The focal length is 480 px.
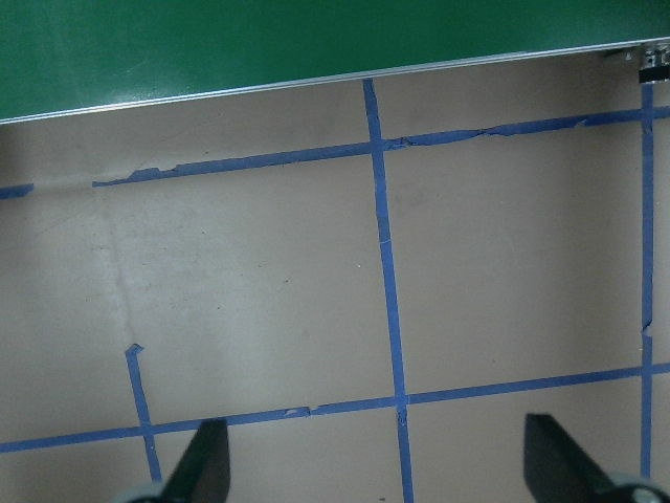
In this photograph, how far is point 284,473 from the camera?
0.481 meters

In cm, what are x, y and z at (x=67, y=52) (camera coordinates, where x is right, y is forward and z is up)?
(-19.1, 33.9, 13.9)

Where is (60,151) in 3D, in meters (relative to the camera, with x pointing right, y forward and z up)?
(-0.242, 0.420, 0.086)

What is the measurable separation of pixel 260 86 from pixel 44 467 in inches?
16.81

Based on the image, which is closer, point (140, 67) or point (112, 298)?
point (140, 67)

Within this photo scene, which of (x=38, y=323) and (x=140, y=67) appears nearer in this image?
(x=140, y=67)

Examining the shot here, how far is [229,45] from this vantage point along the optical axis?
1.112 feet

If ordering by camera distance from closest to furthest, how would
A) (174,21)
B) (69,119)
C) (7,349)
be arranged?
(174,21) → (69,119) → (7,349)

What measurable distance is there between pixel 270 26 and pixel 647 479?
552 millimetres

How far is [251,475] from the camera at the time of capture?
481mm

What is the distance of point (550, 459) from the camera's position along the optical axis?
0.127 meters

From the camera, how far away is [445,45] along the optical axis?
339mm

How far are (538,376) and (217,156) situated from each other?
364 millimetres

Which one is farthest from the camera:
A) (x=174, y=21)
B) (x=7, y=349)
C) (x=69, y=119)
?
(x=7, y=349)

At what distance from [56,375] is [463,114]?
446 millimetres

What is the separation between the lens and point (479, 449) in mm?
480

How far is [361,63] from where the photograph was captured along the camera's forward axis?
34.1cm

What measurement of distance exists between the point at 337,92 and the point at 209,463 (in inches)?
13.75

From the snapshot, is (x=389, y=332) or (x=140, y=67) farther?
(x=389, y=332)

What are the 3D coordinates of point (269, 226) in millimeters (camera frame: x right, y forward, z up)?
(-63, 436, 22)

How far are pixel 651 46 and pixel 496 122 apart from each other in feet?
0.404

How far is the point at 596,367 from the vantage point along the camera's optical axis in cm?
46.6

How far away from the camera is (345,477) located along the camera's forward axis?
48.3 cm
